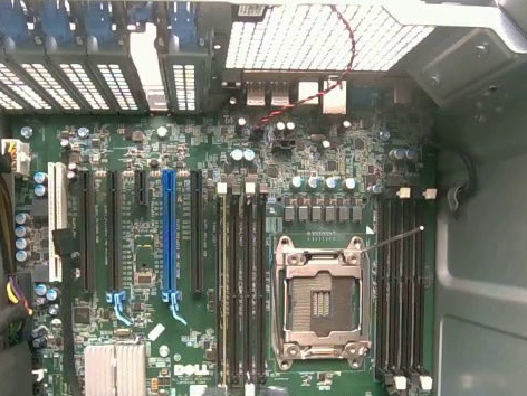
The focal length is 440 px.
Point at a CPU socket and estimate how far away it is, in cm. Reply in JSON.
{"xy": [322, 284], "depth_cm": 34.1}
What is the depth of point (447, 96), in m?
0.280
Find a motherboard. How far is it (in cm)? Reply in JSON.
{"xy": [245, 266], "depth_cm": 33.8}
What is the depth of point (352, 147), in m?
0.341
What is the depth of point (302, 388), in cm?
34.6
